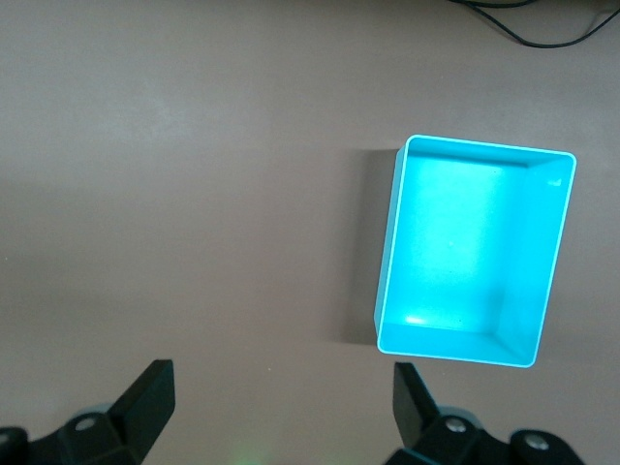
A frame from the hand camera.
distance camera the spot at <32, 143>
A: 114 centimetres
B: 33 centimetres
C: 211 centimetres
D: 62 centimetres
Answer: D: 62 centimetres
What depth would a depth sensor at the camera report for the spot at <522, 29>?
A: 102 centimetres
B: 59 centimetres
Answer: B: 59 centimetres
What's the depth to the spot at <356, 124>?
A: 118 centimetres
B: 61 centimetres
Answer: B: 61 centimetres
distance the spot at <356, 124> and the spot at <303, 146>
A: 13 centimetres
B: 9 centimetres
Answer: B: 9 centimetres
